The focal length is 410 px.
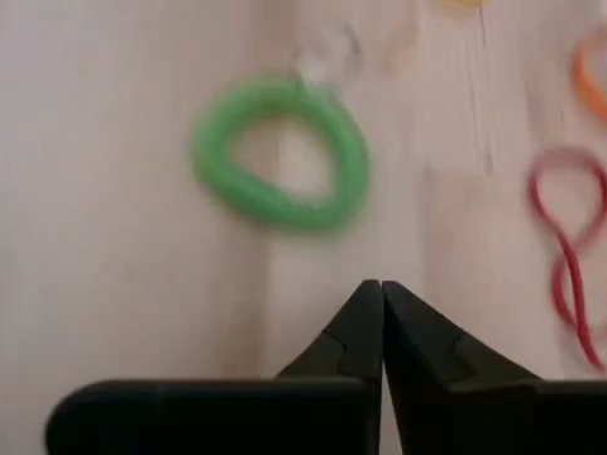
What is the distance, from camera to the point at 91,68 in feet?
0.420

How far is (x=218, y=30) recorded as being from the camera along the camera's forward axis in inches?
5.47

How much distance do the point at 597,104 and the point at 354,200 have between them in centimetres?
11.5

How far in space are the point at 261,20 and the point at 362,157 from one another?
0.061 m

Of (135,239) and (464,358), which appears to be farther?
(135,239)

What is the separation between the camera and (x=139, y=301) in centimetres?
10.9

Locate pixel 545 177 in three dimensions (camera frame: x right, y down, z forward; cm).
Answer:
(8.8, -1.8, 14.0)

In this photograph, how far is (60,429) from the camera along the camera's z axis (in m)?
0.038

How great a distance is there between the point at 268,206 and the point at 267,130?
0.026m

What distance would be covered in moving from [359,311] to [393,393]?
0.067ft

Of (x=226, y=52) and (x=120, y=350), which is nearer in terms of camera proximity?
(x=120, y=350)

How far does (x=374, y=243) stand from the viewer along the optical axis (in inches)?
4.83

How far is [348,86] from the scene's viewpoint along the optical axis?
139 millimetres

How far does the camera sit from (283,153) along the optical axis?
0.419 ft

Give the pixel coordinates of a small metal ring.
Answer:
[278, 154]

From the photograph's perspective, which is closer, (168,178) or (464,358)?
(464,358)

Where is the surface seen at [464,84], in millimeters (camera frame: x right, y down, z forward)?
(60, -54, 147)

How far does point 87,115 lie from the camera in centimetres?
12.3
